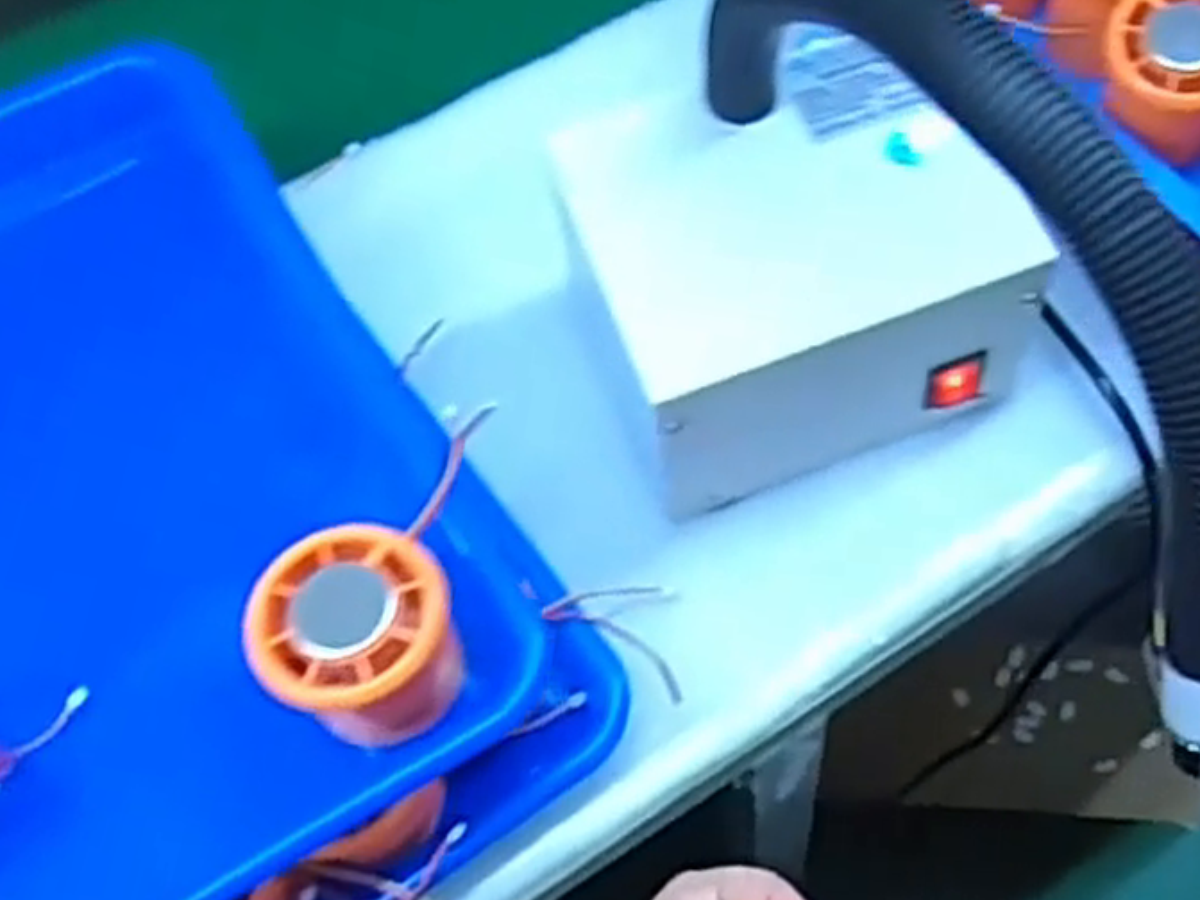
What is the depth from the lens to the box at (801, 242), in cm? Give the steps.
Opposite edges: (626, 371), (1036, 213)
Actual size across the view: about 17.6 cm
Size in pixels = sqrt((1036 - 626)^2 + (371 - 213)^2) = 439 px
Focal length: about 1340 px
Distance from the camera = focal length * actual size / size in pixels = 1340 * 17.6 / 439 = 53.7 cm
